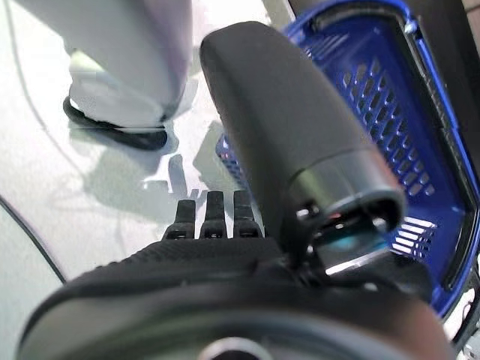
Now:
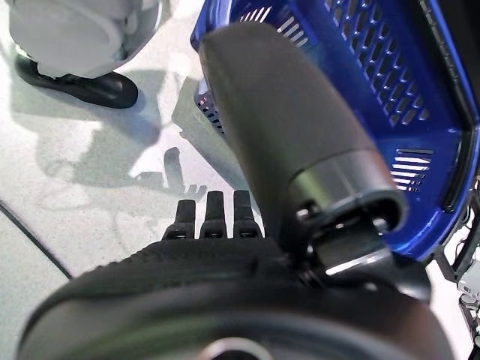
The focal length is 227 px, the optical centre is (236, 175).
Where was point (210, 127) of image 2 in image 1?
[226, 174]
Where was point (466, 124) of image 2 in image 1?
[469, 206]
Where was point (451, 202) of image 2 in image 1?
[452, 280]
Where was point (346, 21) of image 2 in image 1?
[361, 98]
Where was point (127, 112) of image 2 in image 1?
[154, 153]
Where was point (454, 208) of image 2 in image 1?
[454, 286]
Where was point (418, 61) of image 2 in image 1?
[425, 144]
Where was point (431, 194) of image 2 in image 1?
[433, 269]
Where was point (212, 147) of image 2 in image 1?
[226, 190]
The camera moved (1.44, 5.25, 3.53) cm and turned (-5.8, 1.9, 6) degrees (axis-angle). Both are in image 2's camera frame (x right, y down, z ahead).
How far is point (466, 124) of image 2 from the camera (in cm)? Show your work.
Same point in image 1: (469, 206)
Lens distortion: small
Without the rotation = (469, 206) rotated by (5.8, -1.9, -6) degrees = (454, 159)
Parallax in y = 159 − 124 = 35 px
Pixels from centre = 159 − 175 = -16 px
Depth = (focal length × move down − pixels from centre × move ahead) / parallax = (227 × 5.25 − (-16) × 3.53) / 35 = (1191.75 − (-56.48)) / 35 = 1248.23 / 35 = 35.7 cm
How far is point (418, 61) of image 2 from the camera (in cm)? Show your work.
Same point in image 1: (425, 144)
Lens distortion: small
Without the rotation = (425, 144) rotated by (5.8, -1.9, -6) degrees = (411, 102)
Parallax in y = 102 − 61 = 41 px
Pixels from centre = 102 − 175 = -73 px
Depth = (focal length × move down − pixels from centre × move ahead) / parallax = (227 × 5.25 − (-73) × 3.53) / 41 = (1191.75 − (-257.69)) / 41 = 1449.44 / 41 = 35.4 cm
